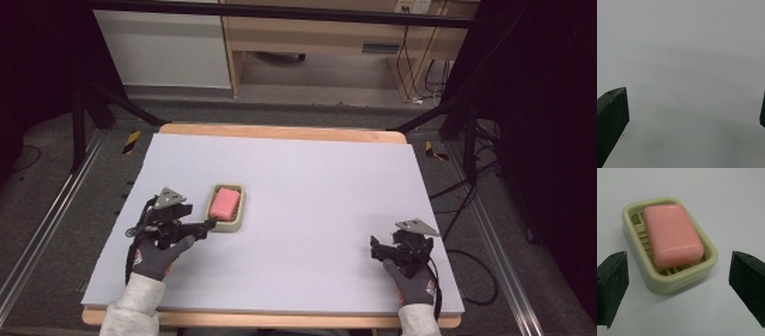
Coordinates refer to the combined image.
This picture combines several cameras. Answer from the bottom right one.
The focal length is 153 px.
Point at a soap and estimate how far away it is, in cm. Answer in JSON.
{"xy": [673, 236], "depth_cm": 16.3}
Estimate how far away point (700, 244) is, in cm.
16.4
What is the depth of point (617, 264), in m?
0.084
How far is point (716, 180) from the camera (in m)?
0.319
